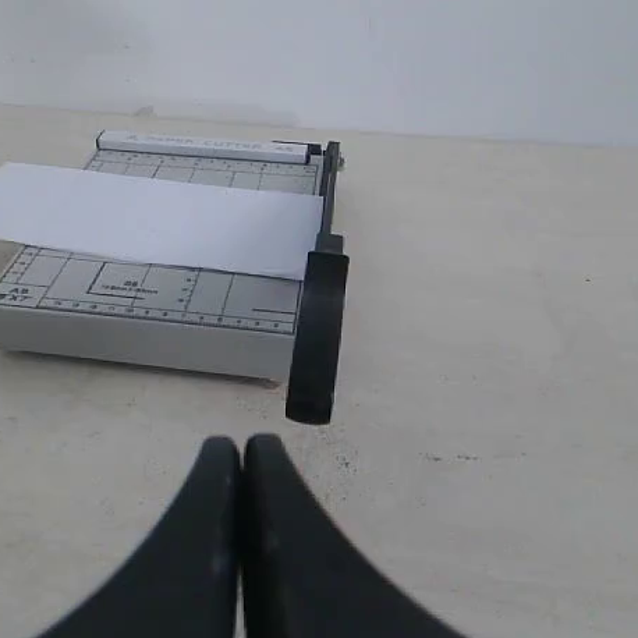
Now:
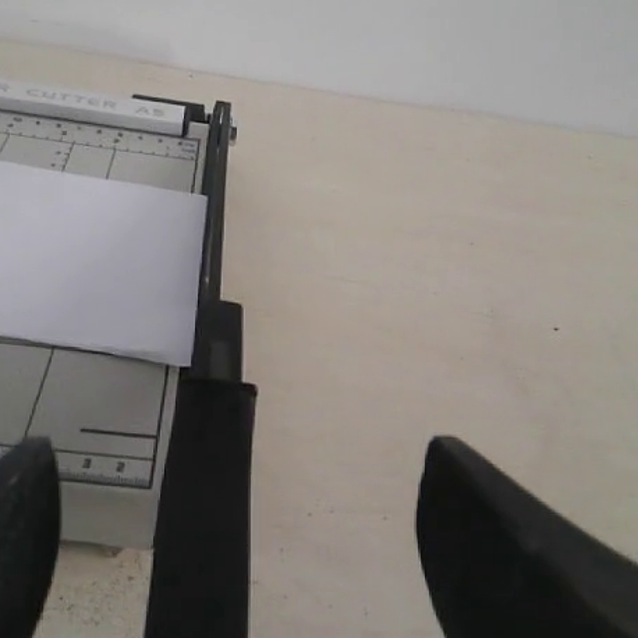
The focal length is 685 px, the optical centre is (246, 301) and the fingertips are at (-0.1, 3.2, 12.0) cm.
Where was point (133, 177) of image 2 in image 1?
[274, 188]
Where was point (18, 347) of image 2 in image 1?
[214, 273]
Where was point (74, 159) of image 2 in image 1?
[236, 180]
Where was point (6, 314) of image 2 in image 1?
[204, 255]
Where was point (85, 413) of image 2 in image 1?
[255, 302]
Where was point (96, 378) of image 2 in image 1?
[260, 287]
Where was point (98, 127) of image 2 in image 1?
[250, 161]
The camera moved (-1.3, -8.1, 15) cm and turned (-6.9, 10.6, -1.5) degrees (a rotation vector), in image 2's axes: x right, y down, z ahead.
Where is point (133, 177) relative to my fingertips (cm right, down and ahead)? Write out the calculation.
Same point in image 1: (274, 188)
Lens distortion: small
With the camera's turn undone = (274, 188) rotated by (6.9, -10.6, 1.5) degrees = (150, 99)
Disparity in y = 99 - 177 = -78 px
Pixels from centre = 99 - 301 = -202 px
Depth = (focal length * move down - pixels from centre * move ahead) / disparity = (685 * (-8.1) - (-202) * 15) / (-78) = (-5548.5 - (-3030)) / (-78) = -2518.5 / (-78) = 32.3 cm
Right of the camera = (x - centre x) * depth / focal length = (133 - 246) * 32.3 / 685 = -5.3 cm
Down from the camera = (y - centre y) * depth / focal length = (177 - 301) * 32.3 / 685 = -5.8 cm
Offset = (right, down, depth) - fingertips = (-5.3, -5.8, 32.3) - (-0.1, 3.2, 12.0) = (-5.2, -9.0, 20.3) cm
Between the fingers? no
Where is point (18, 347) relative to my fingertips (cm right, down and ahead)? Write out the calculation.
Same point in image 1: (214, 273)
Lens distortion: small
With the camera's turn undone = (214, 273) rotated by (6.9, -10.6, 1.5) degrees = (85, 185)
Disparity in y = 185 - 347 = -162 px
Pixels from centre = 185 - 301 = -116 px
Depth = (focal length * move down - pixels from centre * move ahead) / disparity = (685 * (-8.1) - (-116) * 15) / (-162) = (-5548.5 - (-1740)) / (-162) = -3808.5 / (-162) = 23.5 cm
Right of the camera = (x - centre x) * depth / focal length = (18 - 246) * 23.5 / 685 = -7.8 cm
Down from the camera = (y - centre y) * depth / focal length = (347 - 301) * 23.5 / 685 = 1.6 cm
Offset = (right, down, depth) - fingertips = (-7.8, 1.6, 23.5) - (-0.1, 3.2, 12.0) = (-7.7, -1.6, 11.5) cm
Between the fingers? no
